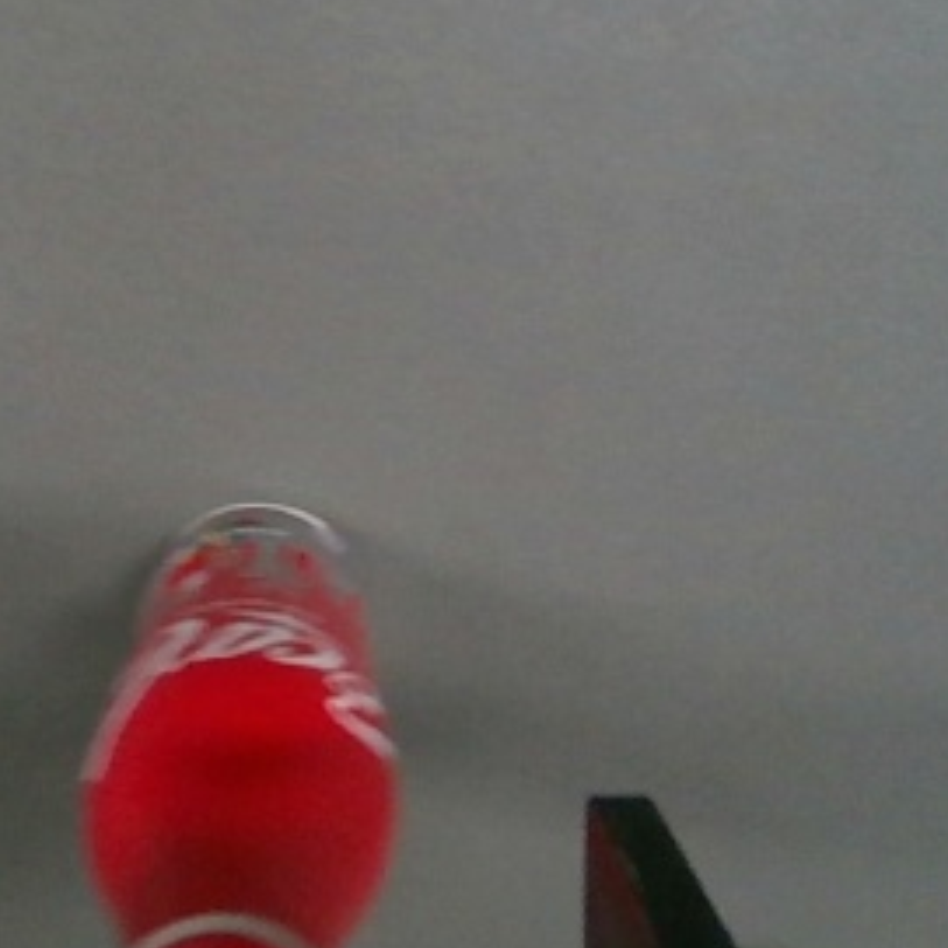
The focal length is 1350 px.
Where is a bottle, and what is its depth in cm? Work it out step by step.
Position in the image: (239, 764)
Edge pixels: (89, 853), (386, 853)
Apparent span = 386 − 89 = 297 px
Physical span ≈ 4.4 cm
Depth = focal length × physical span / apparent span = 1350 × 4.4 / 297 = 20.0 cm
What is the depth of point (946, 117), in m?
0.313
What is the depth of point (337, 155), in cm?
31.4
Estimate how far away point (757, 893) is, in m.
0.339
